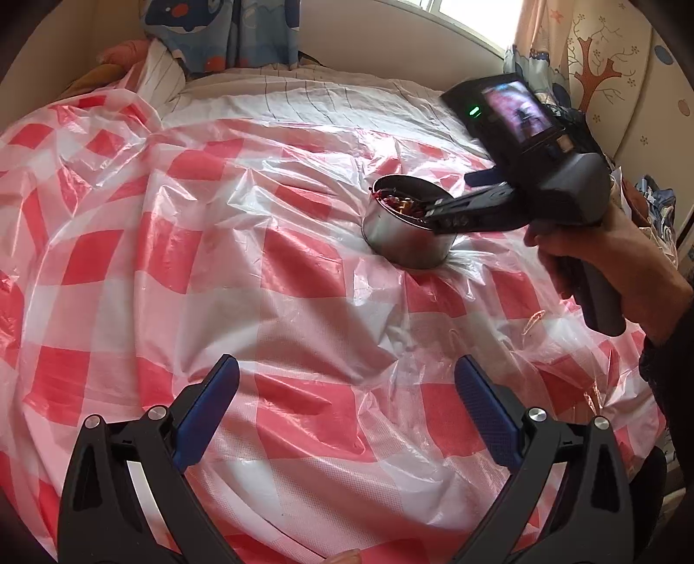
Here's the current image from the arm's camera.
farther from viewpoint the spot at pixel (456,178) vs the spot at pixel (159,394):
the spot at pixel (456,178)
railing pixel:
no railing in this image
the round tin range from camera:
0.229 meters
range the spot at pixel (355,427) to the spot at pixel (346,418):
0.007 meters
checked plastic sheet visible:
yes
